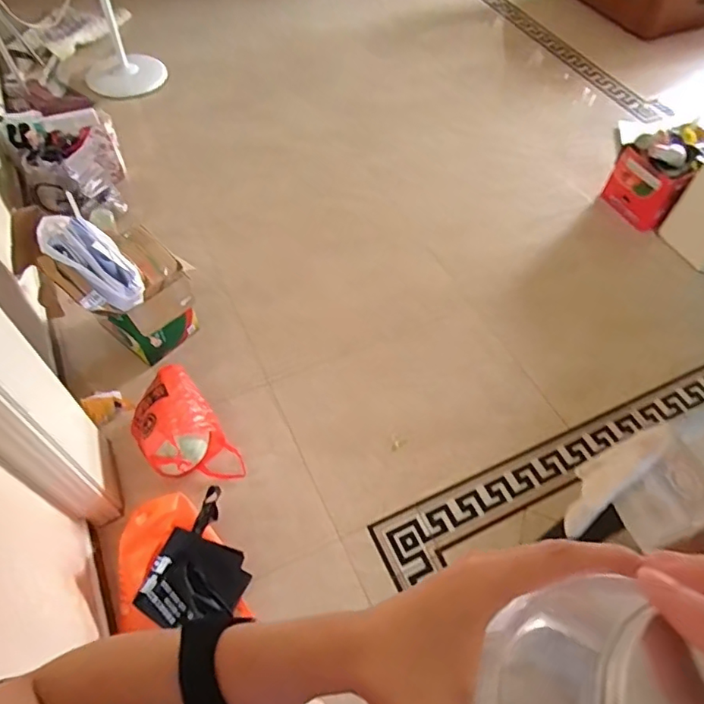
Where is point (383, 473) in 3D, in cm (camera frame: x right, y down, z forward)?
(8.8, 34.0, 149.0)

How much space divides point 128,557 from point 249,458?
1.265ft

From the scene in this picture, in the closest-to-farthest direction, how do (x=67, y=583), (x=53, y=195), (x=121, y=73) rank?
(x=67, y=583)
(x=53, y=195)
(x=121, y=73)

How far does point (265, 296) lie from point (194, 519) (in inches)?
30.66

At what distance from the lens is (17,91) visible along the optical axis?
2252 mm

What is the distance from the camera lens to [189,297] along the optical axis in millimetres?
1522

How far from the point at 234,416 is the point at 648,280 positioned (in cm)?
147.1

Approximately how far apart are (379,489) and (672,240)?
4.634 ft

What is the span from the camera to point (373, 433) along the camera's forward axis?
1548 millimetres

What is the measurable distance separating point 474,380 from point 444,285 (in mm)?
420

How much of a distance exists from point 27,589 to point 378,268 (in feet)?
4.716

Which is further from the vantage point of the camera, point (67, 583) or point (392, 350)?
point (392, 350)

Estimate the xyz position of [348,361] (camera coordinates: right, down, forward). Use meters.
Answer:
(-0.011, 0.030, 1.683)

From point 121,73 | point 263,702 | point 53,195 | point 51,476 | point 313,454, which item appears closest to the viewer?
point 263,702

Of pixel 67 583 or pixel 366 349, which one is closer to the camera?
pixel 67 583

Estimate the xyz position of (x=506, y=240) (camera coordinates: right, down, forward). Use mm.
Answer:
(585, -424, 2020)

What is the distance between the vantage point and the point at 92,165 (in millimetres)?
1809

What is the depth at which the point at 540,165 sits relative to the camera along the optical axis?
2215 millimetres

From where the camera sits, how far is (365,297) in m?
1.859

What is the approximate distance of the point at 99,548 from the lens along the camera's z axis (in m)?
1.360

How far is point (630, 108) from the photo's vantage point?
8.053 ft

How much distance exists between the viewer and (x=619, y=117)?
7.864 feet

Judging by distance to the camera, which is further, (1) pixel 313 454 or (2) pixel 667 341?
(2) pixel 667 341
